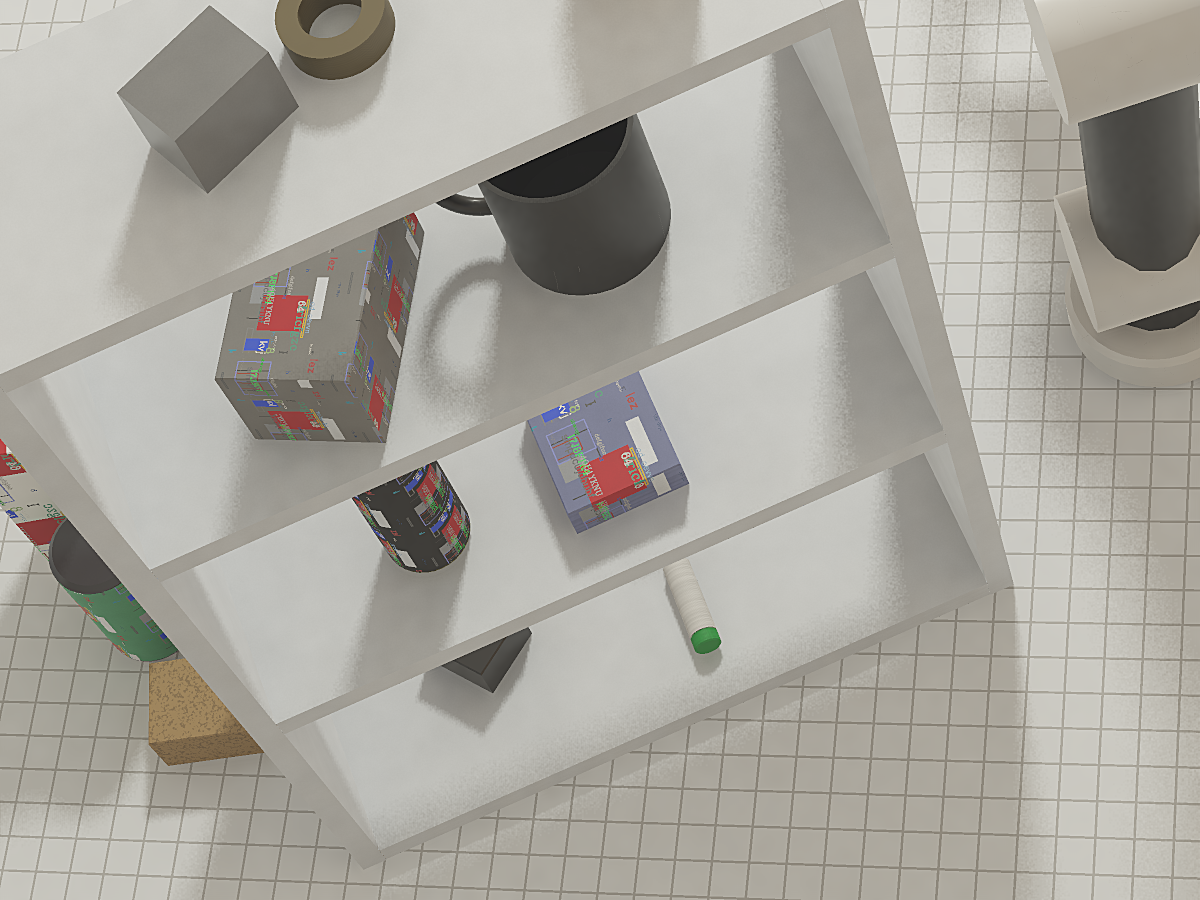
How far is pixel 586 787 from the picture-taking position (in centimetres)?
214.3

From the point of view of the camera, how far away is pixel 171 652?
2246 mm

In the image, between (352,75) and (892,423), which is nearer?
(352,75)

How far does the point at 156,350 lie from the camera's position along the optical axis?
1.813m

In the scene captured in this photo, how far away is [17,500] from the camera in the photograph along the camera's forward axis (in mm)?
2181

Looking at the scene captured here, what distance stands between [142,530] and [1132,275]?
0.679 meters

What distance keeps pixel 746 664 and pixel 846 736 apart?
80 mm

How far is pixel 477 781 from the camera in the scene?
2144 millimetres

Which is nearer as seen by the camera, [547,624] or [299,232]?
[299,232]

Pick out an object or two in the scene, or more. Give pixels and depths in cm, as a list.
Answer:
- box [607,452]: 194.6 cm

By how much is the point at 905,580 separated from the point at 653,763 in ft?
0.659

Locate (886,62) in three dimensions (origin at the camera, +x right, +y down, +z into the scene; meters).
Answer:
(0.202, -0.273, 2.339)

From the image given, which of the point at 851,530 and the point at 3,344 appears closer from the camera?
the point at 3,344

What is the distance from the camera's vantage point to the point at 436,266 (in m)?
1.798

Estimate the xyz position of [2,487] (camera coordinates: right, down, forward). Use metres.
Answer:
(-0.389, 0.024, 2.164)

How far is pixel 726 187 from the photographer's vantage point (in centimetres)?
178.0

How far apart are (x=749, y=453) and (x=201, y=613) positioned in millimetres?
339

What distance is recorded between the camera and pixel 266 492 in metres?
1.758
